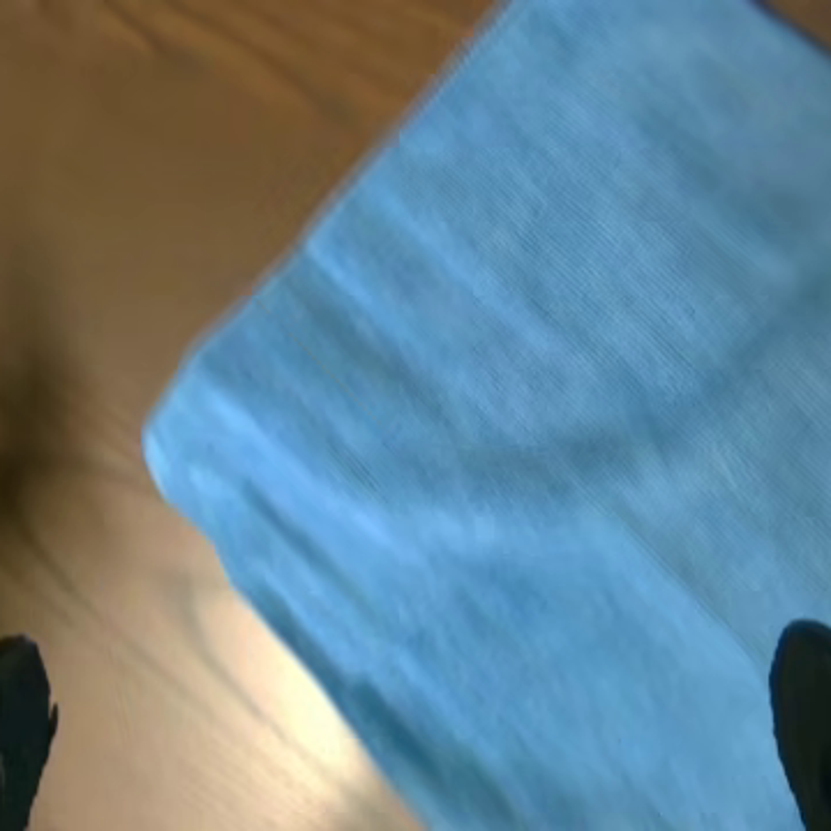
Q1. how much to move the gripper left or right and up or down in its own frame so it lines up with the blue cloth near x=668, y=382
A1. Move 10.1 cm to the right and 3.4 cm down.

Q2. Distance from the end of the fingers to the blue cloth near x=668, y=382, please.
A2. The fingertips are 21.4 cm from the blue cloth.

